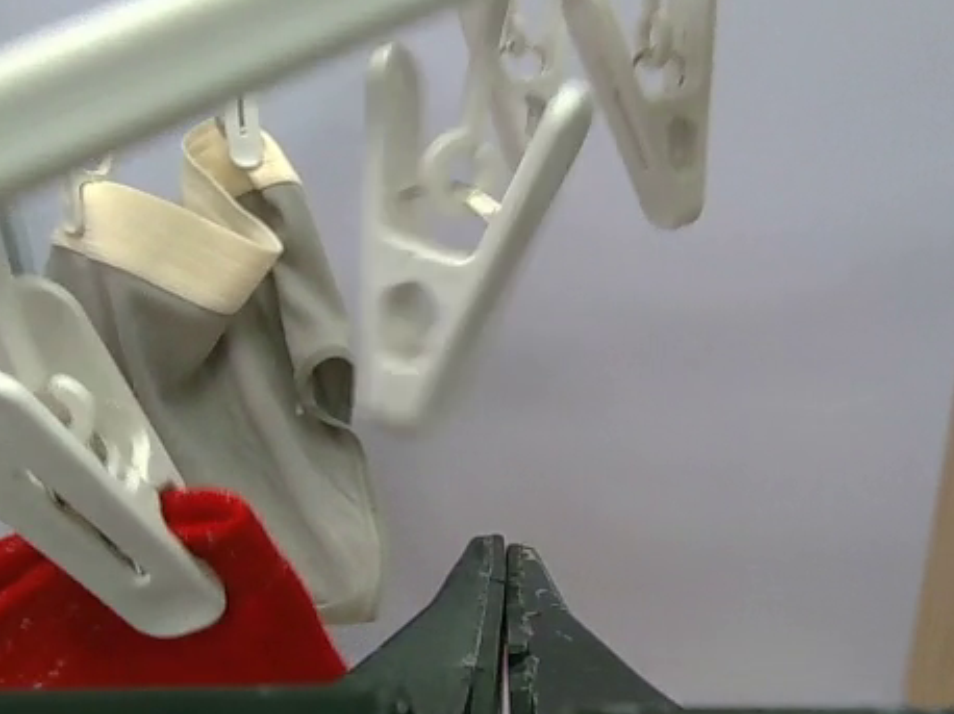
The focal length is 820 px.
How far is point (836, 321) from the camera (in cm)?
38.1
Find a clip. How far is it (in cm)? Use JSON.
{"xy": [69, 488], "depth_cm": 10.5}
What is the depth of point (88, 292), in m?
0.327
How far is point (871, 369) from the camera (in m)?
0.380
